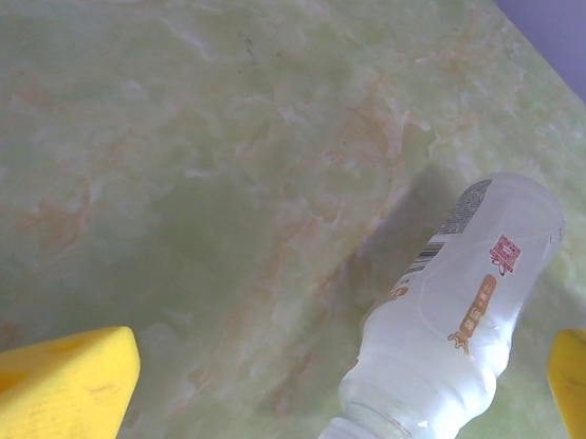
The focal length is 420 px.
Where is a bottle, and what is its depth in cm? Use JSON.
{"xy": [433, 358], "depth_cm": 17.2}
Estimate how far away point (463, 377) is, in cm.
17.6
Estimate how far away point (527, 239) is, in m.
0.229
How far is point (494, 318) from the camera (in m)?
0.196
